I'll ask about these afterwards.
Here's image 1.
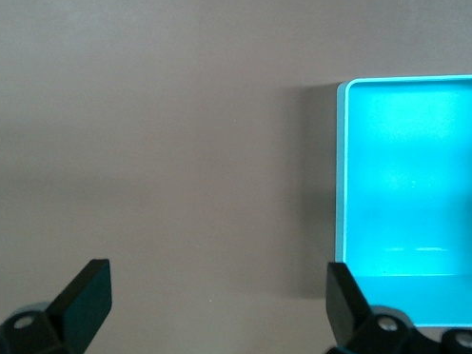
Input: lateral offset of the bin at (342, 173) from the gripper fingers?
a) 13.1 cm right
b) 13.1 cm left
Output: a) 13.1 cm right
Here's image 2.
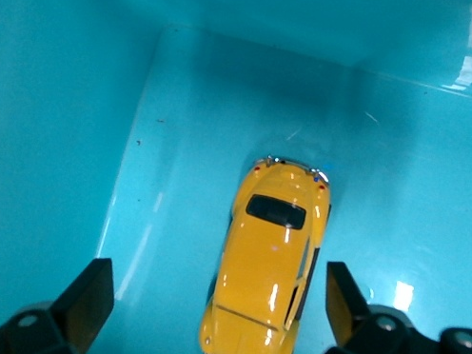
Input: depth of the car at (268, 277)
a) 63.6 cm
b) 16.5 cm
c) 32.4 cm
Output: b) 16.5 cm
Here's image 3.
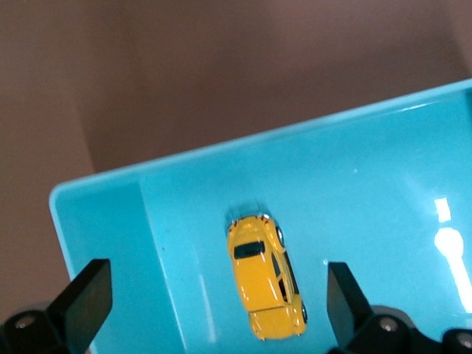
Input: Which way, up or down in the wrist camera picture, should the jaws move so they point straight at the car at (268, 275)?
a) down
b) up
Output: a) down
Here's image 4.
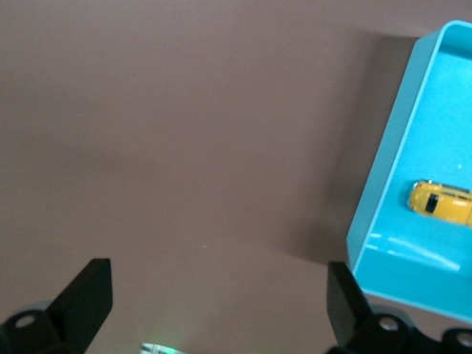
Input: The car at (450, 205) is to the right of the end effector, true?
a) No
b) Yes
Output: b) Yes
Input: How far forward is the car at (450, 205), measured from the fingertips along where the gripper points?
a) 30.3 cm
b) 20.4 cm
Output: a) 30.3 cm
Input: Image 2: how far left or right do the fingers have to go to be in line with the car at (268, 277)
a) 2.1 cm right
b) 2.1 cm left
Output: a) 2.1 cm right
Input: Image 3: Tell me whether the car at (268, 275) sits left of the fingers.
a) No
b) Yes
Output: a) No
